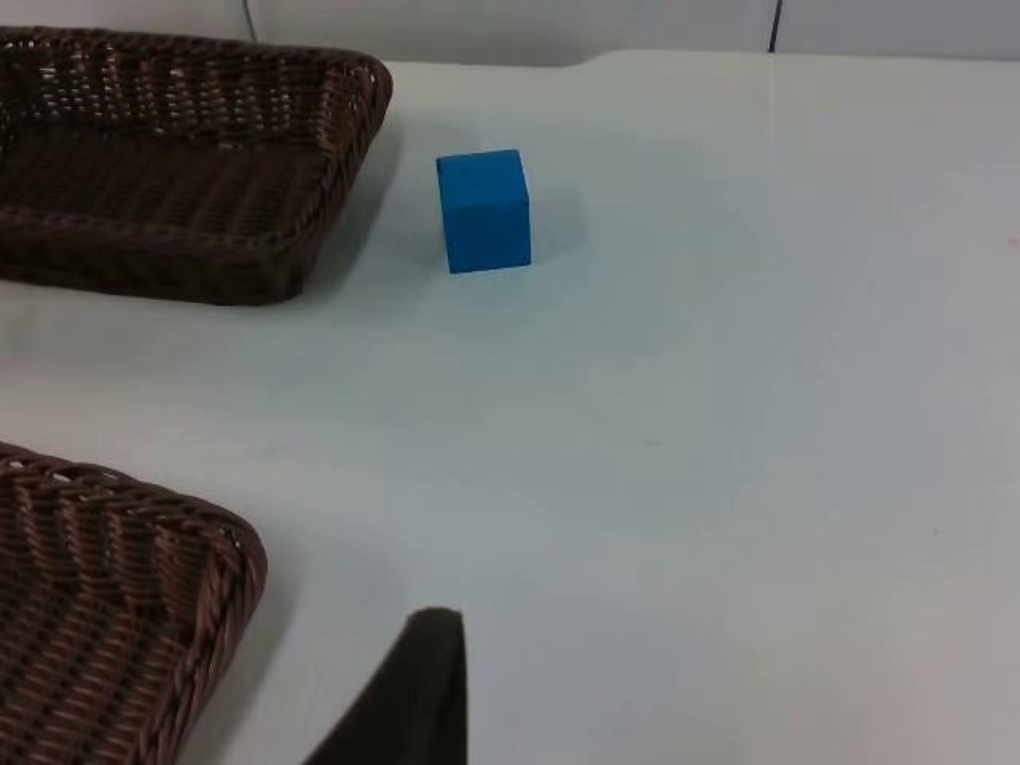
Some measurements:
Could you estimate how far the blue cube is from the camera? About 21.6 inches
How wide do my fingers need to spread to hold the blue cube? About 2.0 inches
